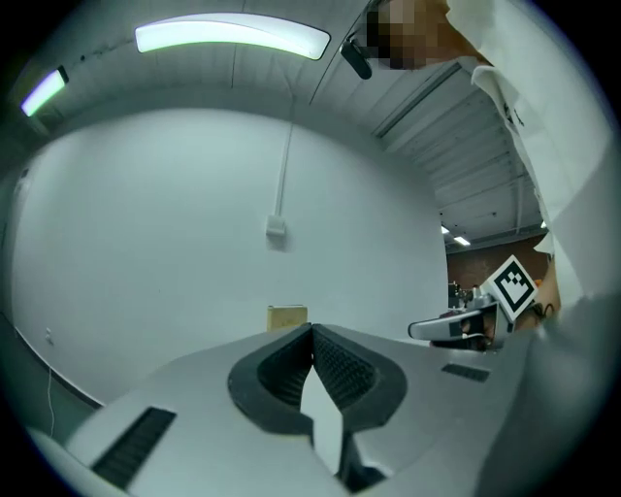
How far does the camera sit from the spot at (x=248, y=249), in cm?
66.7 cm

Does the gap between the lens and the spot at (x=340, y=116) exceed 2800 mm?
Nope

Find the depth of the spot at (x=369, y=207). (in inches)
39.5 in

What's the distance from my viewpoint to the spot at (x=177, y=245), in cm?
54.5 cm

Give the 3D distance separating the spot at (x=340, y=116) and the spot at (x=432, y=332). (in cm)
174.0 cm

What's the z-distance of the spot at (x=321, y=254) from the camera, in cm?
79.7 cm

